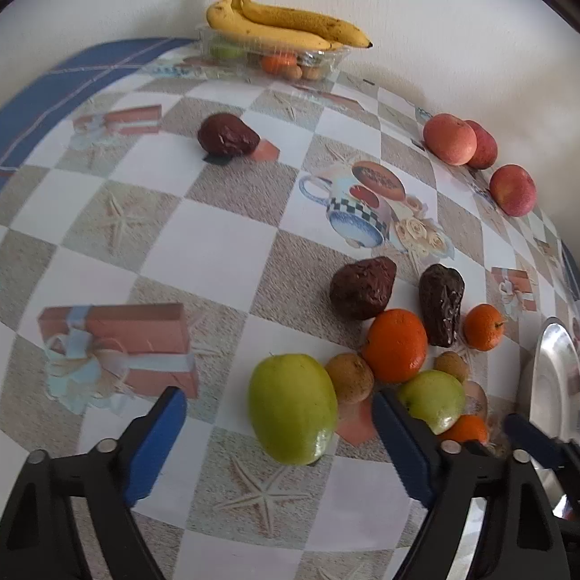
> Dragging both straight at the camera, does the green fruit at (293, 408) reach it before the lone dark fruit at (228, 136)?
yes
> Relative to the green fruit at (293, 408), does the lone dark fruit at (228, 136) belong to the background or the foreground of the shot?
the background
